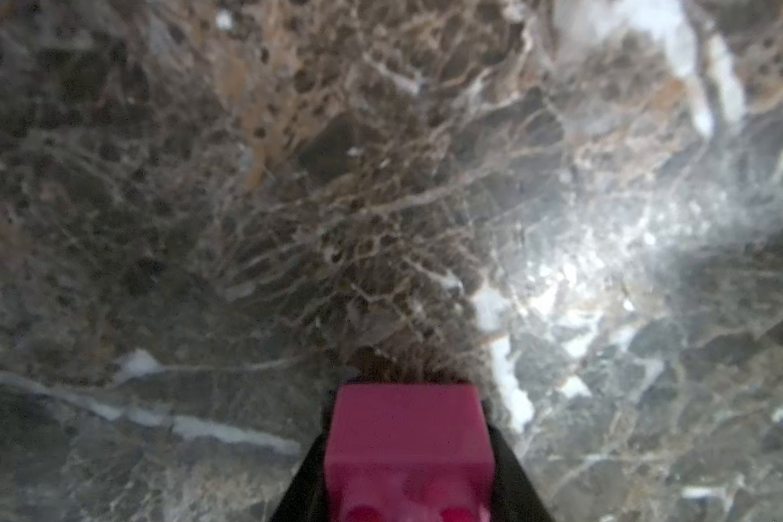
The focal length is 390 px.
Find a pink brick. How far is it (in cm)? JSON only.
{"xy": [407, 454], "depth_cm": 7.4}
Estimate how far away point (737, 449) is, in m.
0.096
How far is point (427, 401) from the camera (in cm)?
8.5
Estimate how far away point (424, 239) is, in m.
0.079
